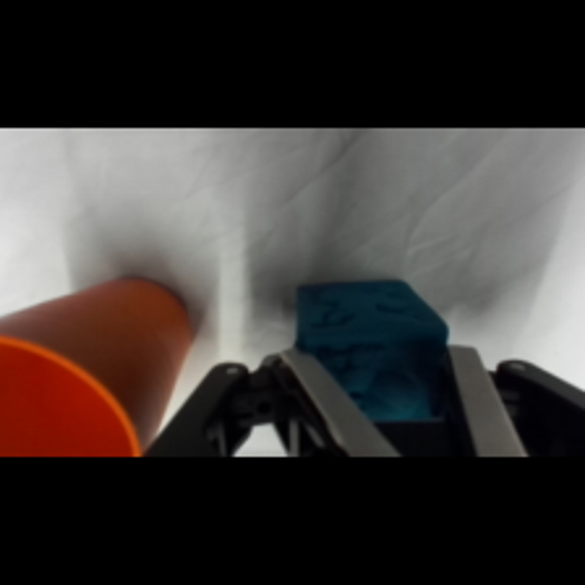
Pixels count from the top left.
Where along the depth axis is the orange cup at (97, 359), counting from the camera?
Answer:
9.6 cm
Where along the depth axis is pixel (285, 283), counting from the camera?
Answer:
16.1 cm
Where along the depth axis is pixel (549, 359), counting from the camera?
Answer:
16.8 cm
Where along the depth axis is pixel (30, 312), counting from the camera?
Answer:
10.4 cm
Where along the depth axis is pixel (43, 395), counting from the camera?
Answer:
14.3 cm
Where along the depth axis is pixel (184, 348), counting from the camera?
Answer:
15.6 cm
